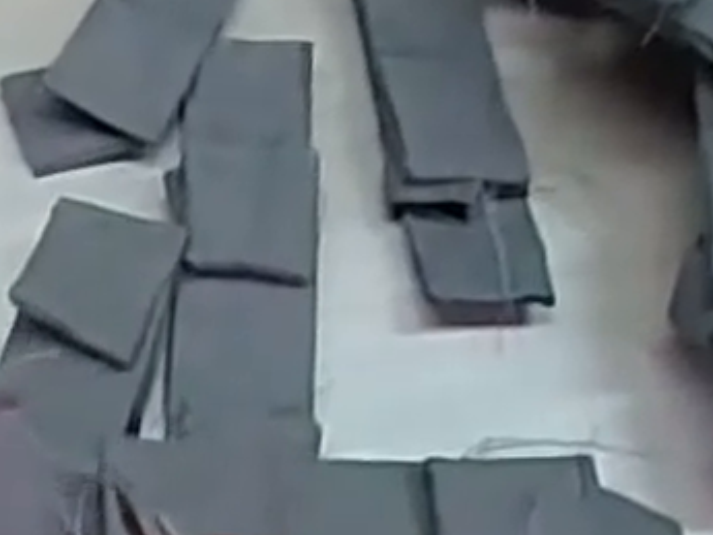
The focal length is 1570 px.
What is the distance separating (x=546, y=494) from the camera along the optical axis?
1.591 feet

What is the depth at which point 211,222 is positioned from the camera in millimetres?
522

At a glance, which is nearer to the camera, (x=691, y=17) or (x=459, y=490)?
(x=459, y=490)

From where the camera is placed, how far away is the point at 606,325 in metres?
0.551

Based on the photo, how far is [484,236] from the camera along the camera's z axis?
542 millimetres

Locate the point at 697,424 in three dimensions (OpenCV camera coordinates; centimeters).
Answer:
(10.6, 4.9, 53.3)

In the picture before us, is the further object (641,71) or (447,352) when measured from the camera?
(641,71)

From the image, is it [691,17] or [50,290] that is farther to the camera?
[691,17]

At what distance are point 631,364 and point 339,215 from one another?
0.106 metres

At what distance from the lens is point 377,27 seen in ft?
1.907

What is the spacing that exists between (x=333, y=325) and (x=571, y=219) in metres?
0.101

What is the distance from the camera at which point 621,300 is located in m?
0.555

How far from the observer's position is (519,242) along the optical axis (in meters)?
0.550

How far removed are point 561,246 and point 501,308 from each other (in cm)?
4.7

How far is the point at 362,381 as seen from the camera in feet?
1.690

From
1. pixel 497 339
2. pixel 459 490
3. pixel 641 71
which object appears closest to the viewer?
pixel 459 490

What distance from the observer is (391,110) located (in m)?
0.562

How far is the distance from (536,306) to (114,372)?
5.77 inches

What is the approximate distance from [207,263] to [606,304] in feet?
0.449

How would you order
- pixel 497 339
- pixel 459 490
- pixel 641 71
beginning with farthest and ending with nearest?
pixel 641 71
pixel 497 339
pixel 459 490

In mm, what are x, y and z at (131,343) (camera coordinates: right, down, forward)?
(-70, 24, 490)

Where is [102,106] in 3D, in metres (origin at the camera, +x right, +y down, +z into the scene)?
(-0.088, -0.056, 0.544)

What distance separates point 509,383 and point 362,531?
0.269ft
